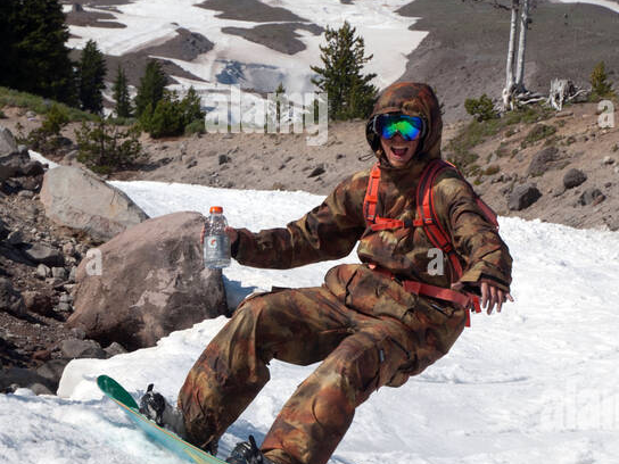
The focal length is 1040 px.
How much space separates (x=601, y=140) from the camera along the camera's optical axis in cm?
3070

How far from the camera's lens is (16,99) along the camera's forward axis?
34868 mm

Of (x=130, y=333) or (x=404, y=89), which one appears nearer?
(x=404, y=89)

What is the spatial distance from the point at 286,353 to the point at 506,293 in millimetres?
1258

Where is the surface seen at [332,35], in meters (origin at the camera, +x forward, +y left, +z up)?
(55.24, -1.24, 10.53)

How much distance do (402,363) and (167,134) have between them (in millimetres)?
37285

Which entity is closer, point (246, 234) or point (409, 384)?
point (246, 234)

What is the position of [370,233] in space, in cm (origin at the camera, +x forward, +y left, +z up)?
(589, -34, -1)

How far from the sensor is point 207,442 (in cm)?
580

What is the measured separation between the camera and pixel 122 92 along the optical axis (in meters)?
75.6

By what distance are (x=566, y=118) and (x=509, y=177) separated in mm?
3434

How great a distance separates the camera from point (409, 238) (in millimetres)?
5708

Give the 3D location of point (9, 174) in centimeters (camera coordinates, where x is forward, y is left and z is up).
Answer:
(1937, 567, 108)

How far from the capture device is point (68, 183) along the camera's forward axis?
1812 centimetres

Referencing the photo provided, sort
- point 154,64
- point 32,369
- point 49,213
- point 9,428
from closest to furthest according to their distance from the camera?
point 9,428 → point 32,369 → point 49,213 → point 154,64

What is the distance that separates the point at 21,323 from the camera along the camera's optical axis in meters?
12.9

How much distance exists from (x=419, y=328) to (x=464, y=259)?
44 centimetres

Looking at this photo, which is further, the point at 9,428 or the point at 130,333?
the point at 130,333

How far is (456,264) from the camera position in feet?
18.7

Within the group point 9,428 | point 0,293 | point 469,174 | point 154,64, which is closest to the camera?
point 9,428

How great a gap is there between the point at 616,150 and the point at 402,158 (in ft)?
83.0

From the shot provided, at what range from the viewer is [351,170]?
34494mm

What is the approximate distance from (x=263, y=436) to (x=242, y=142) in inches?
1254
